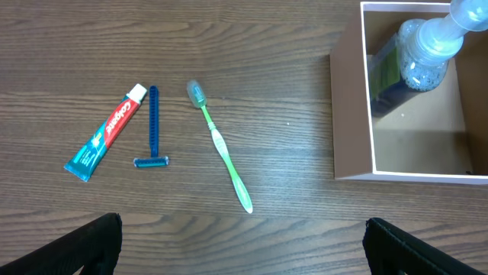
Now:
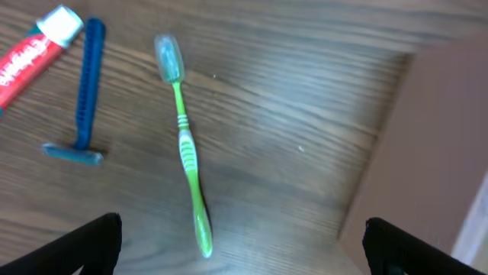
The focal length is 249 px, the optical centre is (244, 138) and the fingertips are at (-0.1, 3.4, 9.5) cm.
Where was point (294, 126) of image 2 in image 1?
[279, 112]
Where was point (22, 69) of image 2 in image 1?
[119, 120]
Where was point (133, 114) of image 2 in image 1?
[181, 132]
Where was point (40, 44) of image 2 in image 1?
[128, 104]
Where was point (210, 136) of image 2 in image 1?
[231, 131]
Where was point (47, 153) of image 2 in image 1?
[135, 166]
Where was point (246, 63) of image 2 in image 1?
[240, 86]
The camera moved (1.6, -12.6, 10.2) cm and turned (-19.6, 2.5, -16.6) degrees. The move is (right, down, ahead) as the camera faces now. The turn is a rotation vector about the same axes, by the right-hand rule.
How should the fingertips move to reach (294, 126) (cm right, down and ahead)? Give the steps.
Match in image 1: (279, 112)
Lens distortion: small
Corrected for the turn = (279, 112) rotated by (19.6, -2.5, 16.6) degrees = (290, 32)
Parallax in y = 32 − 126 = -94 px
Pixels from centre = 32 − 138 = -106 px
Depth = (focal length × move down − pixels from centre × move ahead) / parallax = (249 × (-12.6) − (-106) × 10.2) / (-94) = (-3137.4 − (-1081.2)) / (-94) = -2056.2 / (-94) = 21.9 cm
Right of the camera = (x − centre x) × depth / focal length = (294 − 244) × 21.9 / 249 = 4.4 cm
Down from the camera = (y − centre y) × depth / focal length = (126 − 138) × 21.9 / 249 = -1.1 cm
Offset = (right, down, depth) − fingertips = (4.4, -1.1, 21.9) − (-0.1, 3.4, 9.5) = (4.5, -4.5, 12.4) cm
Between the fingers? no
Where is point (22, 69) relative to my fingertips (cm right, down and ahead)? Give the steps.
Match in image 1: (119, 120)
Lens distortion: small
Corrected for the turn = (119, 120) rotated by (19.6, -2.5, 16.6) degrees = (115, -16)
Parallax in x = 115 − 22 = 93 px
Pixels from centre = 115 − 244 = -129 px
Depth = (focal length × move right − pixels from centre × move ahead) / parallax = (249 × 1.6 − (-129) × 10.2) / 93 = (398.4 − (-1315.8)) / 93 = 1714.2 / 93 = 18.4 cm
Right of the camera ≈ -16.7 cm
Down from the camera ≈ -5.2 cm
Offset = (right, down, depth) − fingertips = (-16.7, -5.2, 18.4) − (-0.1, 3.4, 9.5) = (-16.6, -8.6, 8.9) cm
Between the fingers? no
